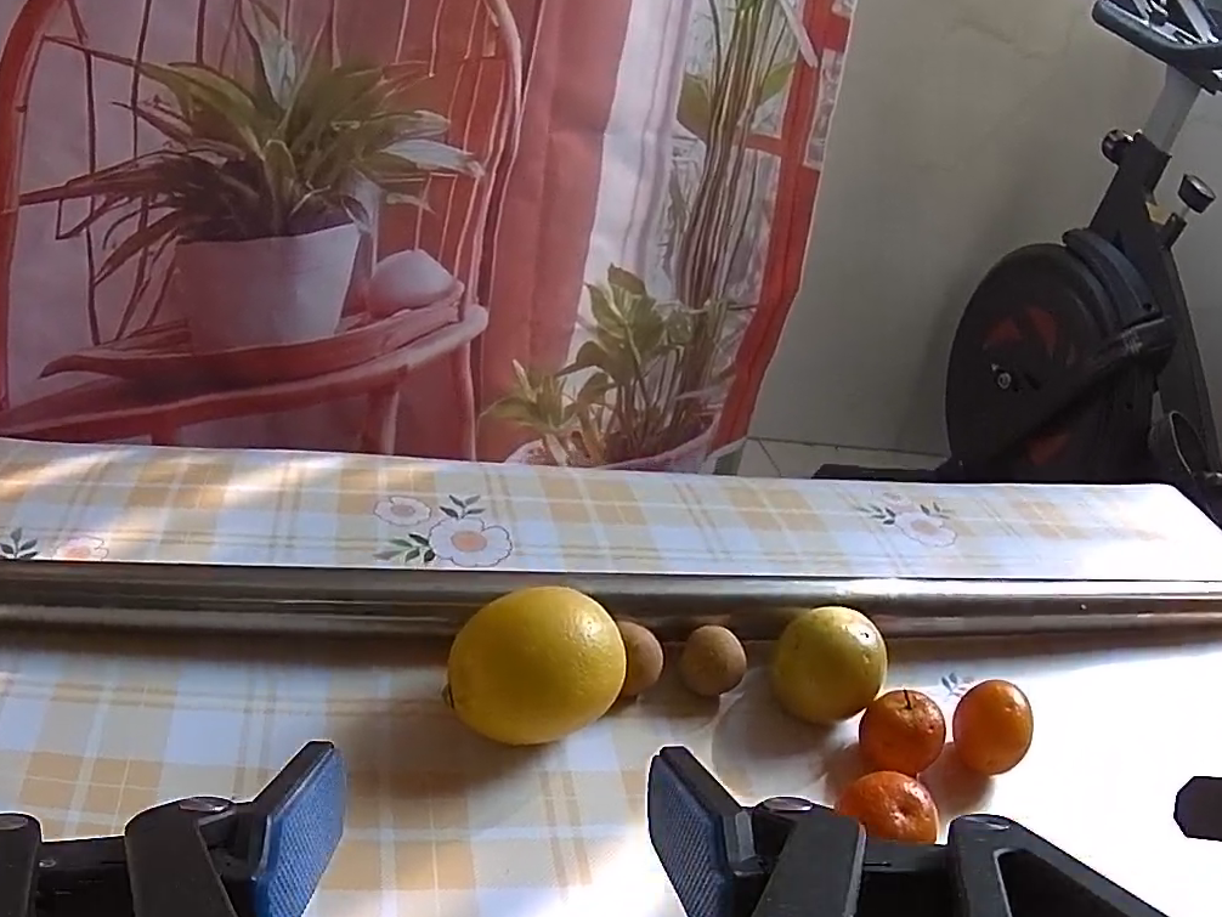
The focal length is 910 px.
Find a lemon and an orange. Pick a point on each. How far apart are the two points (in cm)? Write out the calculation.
Lemon: pixel (539, 661), depth ≈ 29.8 cm
Orange: pixel (991, 715), depth ≈ 31.7 cm
Gap in the image plane ≈ 18.4 cm
Depth gap = 31.7 − 29.8 = 1.9 cm
Total distance = √(gap in the image plane² + depth gap²) = √(18.4² + 1.9²) = 18.5 cm
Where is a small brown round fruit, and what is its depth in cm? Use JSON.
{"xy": [714, 656], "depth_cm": 34.5}
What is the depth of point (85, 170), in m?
0.471
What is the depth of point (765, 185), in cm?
90.3
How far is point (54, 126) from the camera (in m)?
0.443
